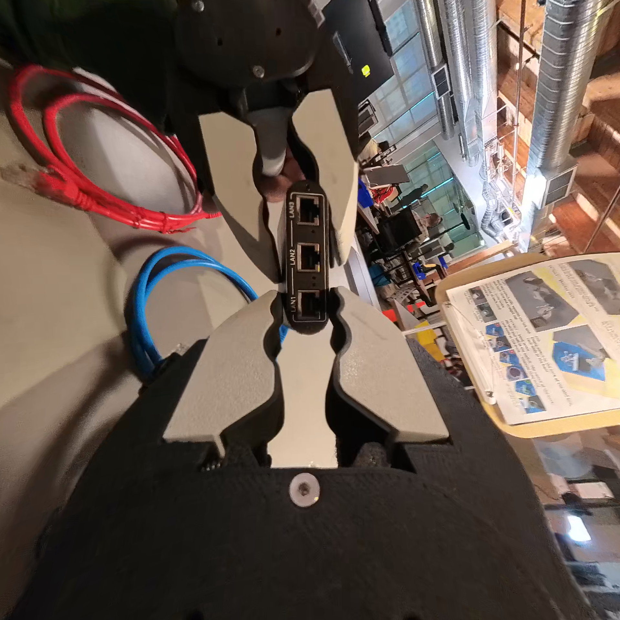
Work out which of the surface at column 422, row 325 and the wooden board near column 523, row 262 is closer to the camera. The wooden board near column 523, row 262 is closer.
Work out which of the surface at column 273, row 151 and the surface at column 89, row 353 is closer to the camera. The surface at column 89, row 353 is closer.
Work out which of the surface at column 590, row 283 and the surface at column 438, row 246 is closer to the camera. The surface at column 590, row 283 is closer.
